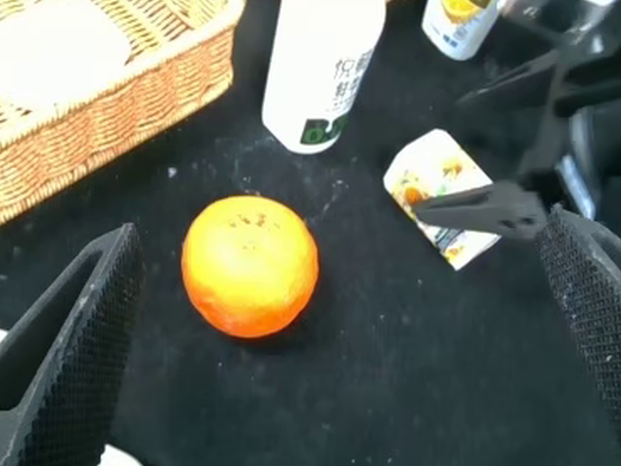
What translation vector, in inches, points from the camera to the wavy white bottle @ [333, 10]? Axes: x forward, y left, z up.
[11.1, -0.7, 5.0]

